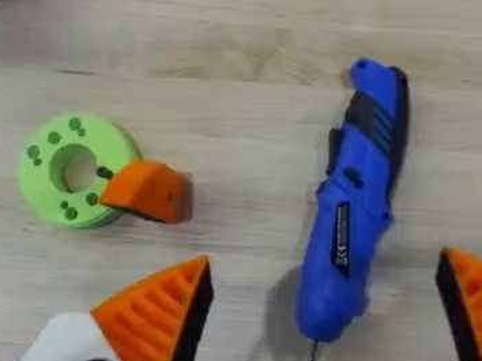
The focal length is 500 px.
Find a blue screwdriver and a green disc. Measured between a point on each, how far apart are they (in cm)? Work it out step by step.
Blue screwdriver: pixel (369, 140), depth ≈ 34.9 cm
Green disc: pixel (79, 136), depth ≈ 37.9 cm
Offset across the image ≈ 21.8 cm
Depth offset = 37.9 - 34.9 = 3.0 cm
Distance = √(offset across the image² + depth offset²) = √(21.8² + 3.0²) = 22.0 cm
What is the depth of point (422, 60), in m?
0.392
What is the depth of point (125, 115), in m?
0.400
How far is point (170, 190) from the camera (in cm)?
36.6
